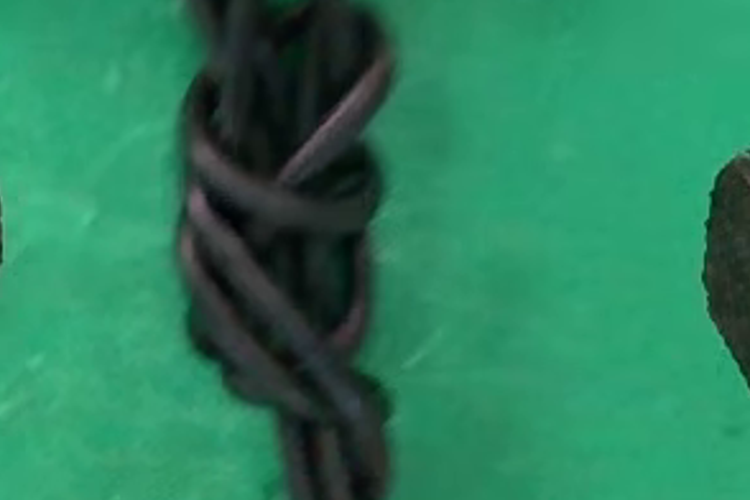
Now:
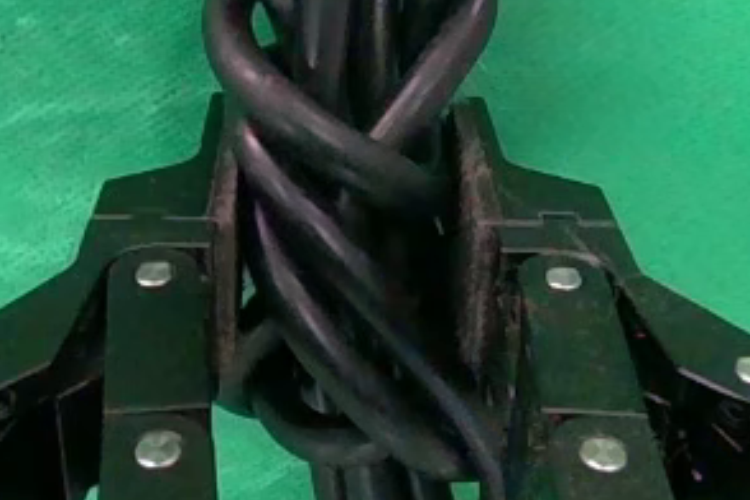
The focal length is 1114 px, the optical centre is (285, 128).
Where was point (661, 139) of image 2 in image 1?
[636, 110]
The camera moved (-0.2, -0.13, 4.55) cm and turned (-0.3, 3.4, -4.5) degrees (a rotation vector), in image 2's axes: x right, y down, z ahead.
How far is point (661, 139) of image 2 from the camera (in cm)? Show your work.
Same point in image 1: (636, 110)
Lens distortion: small
With the camera's turn undone = (636, 110) rotated by (0.3, -3.4, 4.5) degrees = (565, 129)
Disparity in x = 565 - 661 = -96 px
Pixels from centre = 565 - 285 = 280 px
Depth = (focal length · move right - pixels from centre · move ahead) / disparity = (1114 · (-0.2) - 280 · 4.55) / (-96) = (-222.8 - 1274) / (-96) = -1496.8 / (-96) = 15.6 cm
